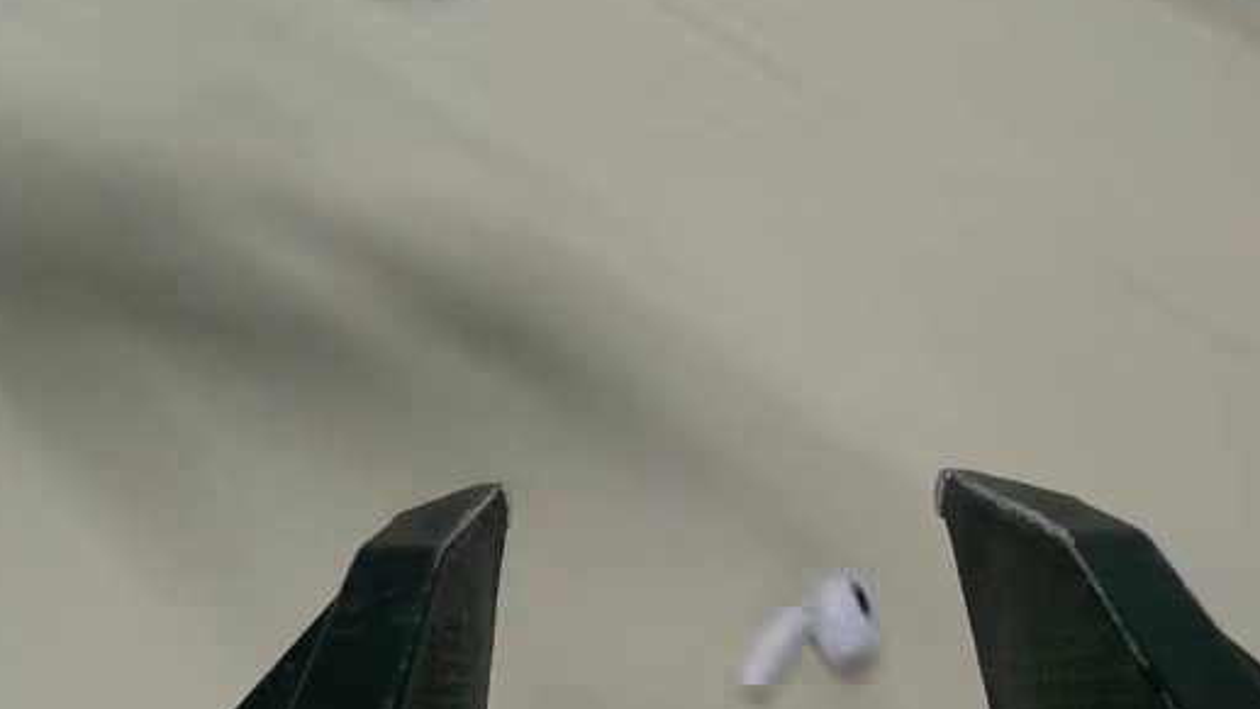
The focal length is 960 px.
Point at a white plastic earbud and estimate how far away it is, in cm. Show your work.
Location: (832, 617)
Endpoints: (757, 641), (873, 615)
Apparent span = √((873 - 757)² + (641 - 615)²) = 119 px
True span ≈ 2.4 cm
Depth = focal length × true span / apparent span = 960 × 2.4 / 119 = 19.4 cm
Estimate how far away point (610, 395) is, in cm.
22.3
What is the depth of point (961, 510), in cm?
9.7
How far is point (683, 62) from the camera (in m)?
0.31
